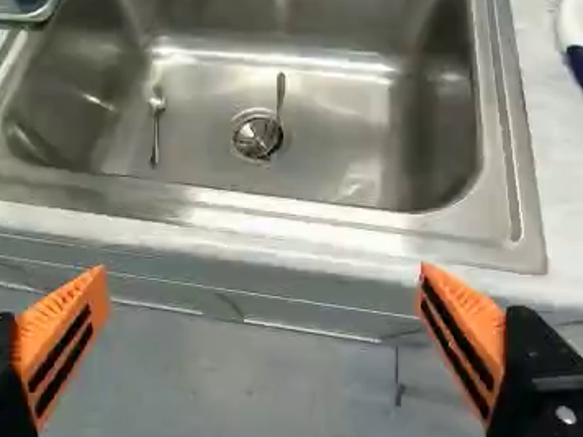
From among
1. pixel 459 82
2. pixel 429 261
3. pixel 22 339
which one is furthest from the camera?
pixel 459 82

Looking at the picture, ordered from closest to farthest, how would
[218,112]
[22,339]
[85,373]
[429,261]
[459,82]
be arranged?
1. [22,339]
2. [429,261]
3. [459,82]
4. [218,112]
5. [85,373]

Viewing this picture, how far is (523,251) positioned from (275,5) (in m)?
0.517

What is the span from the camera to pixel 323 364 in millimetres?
1159

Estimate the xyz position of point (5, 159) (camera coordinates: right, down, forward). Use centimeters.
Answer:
(-31.5, -6.4, 40.2)

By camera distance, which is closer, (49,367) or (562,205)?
(49,367)

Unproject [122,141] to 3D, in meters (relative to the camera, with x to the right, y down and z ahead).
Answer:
(-0.288, -0.130, 0.635)

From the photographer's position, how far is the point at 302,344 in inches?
46.22

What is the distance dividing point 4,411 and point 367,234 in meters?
0.312

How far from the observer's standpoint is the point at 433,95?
56.0 cm

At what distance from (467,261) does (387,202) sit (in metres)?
0.246

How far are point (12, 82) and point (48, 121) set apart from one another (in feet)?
0.204

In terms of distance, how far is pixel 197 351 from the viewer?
1155 mm

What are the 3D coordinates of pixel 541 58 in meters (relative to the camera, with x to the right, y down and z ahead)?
(0.283, -0.183, 0.454)

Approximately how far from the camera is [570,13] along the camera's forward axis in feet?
1.472

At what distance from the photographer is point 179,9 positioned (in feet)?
2.115

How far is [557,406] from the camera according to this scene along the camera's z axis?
11.8 centimetres

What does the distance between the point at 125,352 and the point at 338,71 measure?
0.979m

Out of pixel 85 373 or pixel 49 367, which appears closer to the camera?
pixel 49 367

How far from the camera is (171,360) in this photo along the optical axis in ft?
3.748

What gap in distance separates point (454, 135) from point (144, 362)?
1042 millimetres

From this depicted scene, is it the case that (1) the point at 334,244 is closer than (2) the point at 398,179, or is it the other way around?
(1) the point at 334,244

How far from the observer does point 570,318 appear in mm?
398
